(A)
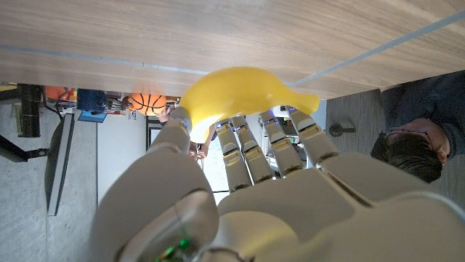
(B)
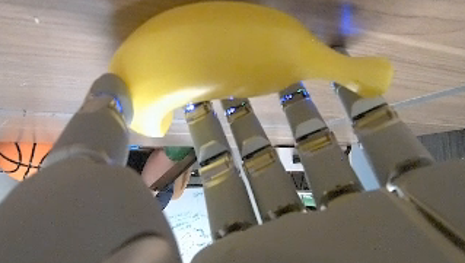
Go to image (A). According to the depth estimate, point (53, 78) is sixteen inches from the camera.
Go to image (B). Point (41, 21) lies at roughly six inches from the camera.
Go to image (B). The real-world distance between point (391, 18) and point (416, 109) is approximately nine inches.
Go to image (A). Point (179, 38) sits nine inches from the camera.
